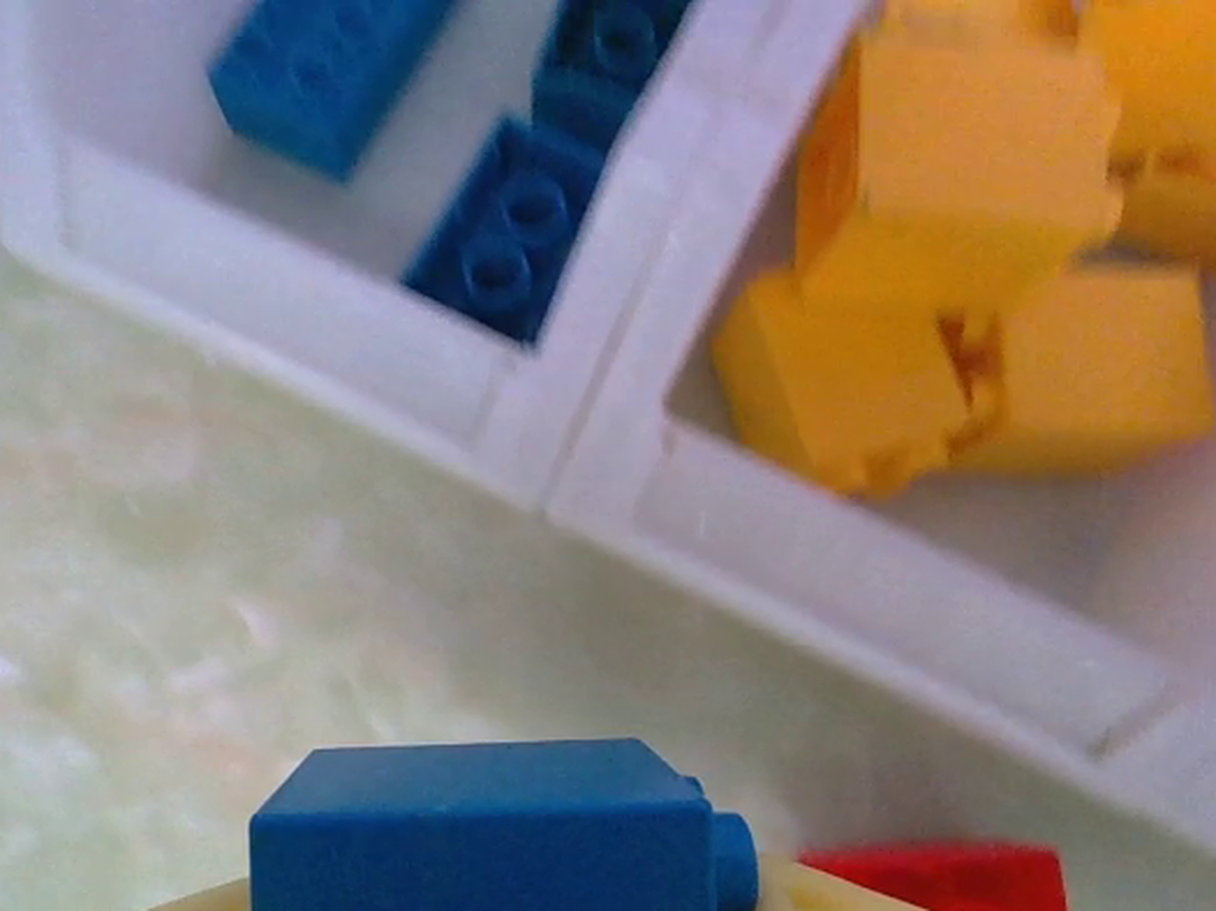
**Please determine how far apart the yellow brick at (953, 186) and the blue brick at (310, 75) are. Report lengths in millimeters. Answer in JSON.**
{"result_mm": 131}

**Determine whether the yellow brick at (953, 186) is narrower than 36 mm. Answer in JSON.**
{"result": false}

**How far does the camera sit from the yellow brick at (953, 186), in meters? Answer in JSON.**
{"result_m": 0.138}

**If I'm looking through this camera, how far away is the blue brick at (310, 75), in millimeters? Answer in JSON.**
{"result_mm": 191}

